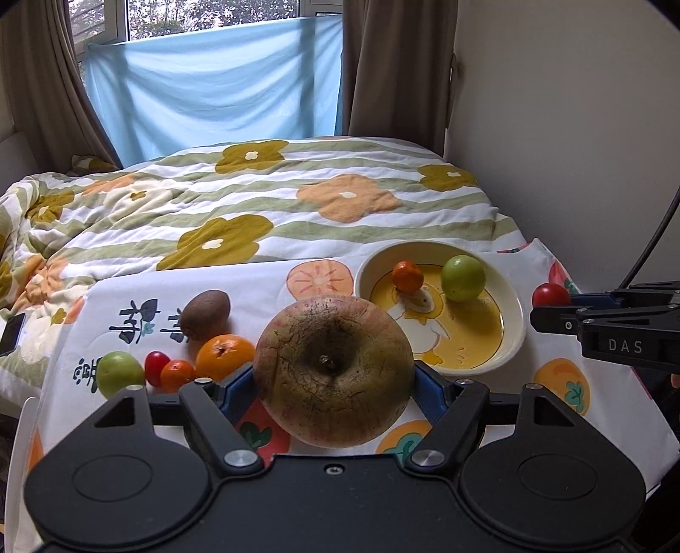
Where along the depth axis is the flowered quilt at x=272, y=204, counting from the camera in metres? Return JSON. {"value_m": 0.844}
what depth is the large russet apple at x=334, y=370 at
In metres, please. Return JSON. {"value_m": 0.119}
How far off is the kiwi at x=205, y=314 from whoever took this picture in metres? Return JSON. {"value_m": 0.305}
What is the distance between the camera and the spot at pixel x=602, y=364 in metres? Return JSON. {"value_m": 0.262}
Based on this photo, what's the distance between the small tangerine at x=177, y=374 and the kiwi at x=205, y=314 in metres? Return JSON. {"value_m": 0.074}
When you look at this photo, can you tell me which of the two, the green fruit at x=120, y=373 or the fruit-print white cloth at x=264, y=294, is positioned farther away from the camera that took it? Return JSON. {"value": "fruit-print white cloth"}
Looking at this photo, what's the depth of the cream bowl at x=517, y=315 in metres? Return JSON. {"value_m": 0.318}
